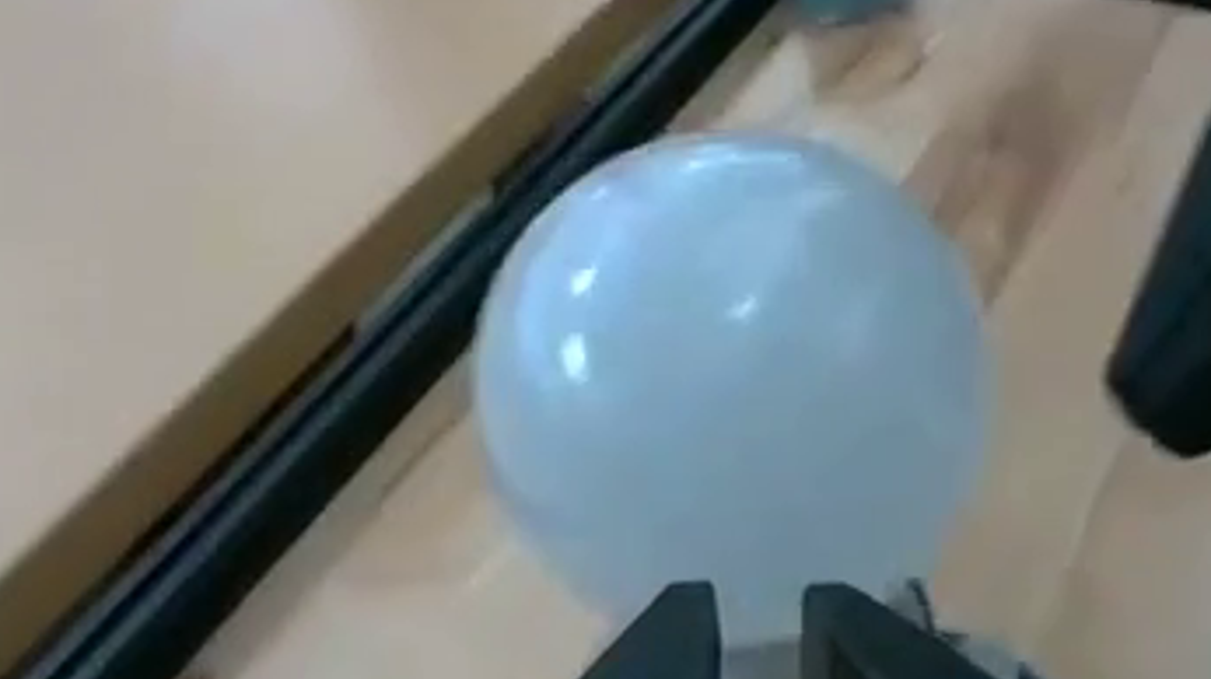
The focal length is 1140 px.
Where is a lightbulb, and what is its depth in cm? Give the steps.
Location: (729, 323)
Edge pixels: (485, 436), (983, 337)
Size in the image = √((983 - 485)² + (436 - 337)²) = 508 px
True size ≈ 5.7 cm
Distance = focal length × true size / size in the image = 1140 × 5.7 / 508 = 12.8 cm
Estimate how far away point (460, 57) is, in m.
0.501
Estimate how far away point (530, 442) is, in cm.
12.4
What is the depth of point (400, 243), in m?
0.426
